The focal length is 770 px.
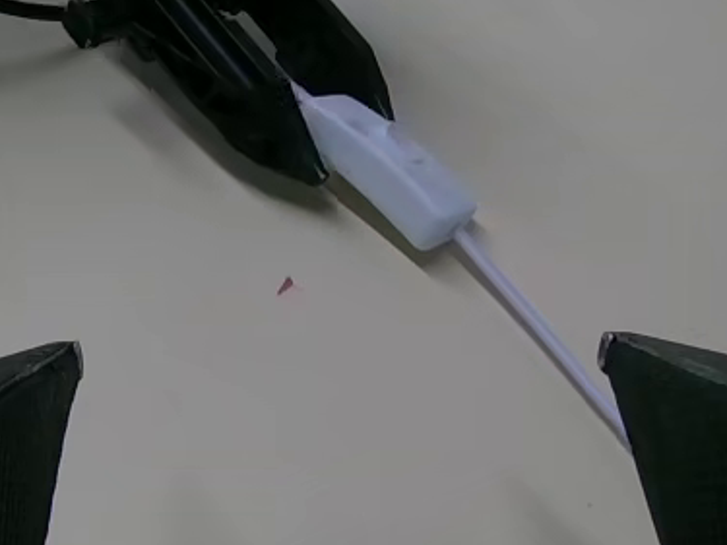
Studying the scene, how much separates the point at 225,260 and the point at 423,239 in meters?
0.06

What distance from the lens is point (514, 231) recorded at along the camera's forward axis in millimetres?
238

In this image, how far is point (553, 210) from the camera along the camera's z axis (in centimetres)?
24.5

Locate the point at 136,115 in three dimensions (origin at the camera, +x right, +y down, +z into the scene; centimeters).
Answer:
(-7.6, -5.2, 25.0)

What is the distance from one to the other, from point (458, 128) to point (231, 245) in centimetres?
9.0

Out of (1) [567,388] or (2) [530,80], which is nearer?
(1) [567,388]

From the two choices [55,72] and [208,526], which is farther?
[55,72]

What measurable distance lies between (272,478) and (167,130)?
12.5 centimetres

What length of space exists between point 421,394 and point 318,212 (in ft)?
0.21

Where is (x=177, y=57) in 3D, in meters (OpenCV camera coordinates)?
(-0.056, -0.065, 0.226)

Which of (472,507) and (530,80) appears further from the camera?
(530,80)

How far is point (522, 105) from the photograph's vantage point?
27.5 cm

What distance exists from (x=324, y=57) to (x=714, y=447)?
7.79 inches

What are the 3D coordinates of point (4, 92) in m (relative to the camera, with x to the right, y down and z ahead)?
(-0.123, -0.062, 0.252)

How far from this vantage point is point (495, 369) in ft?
0.68

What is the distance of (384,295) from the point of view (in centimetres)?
21.7

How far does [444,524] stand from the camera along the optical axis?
176 mm

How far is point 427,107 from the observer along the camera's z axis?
26.8 cm

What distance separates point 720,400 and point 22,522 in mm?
73

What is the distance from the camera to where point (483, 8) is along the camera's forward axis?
12.36 inches

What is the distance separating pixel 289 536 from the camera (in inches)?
6.55
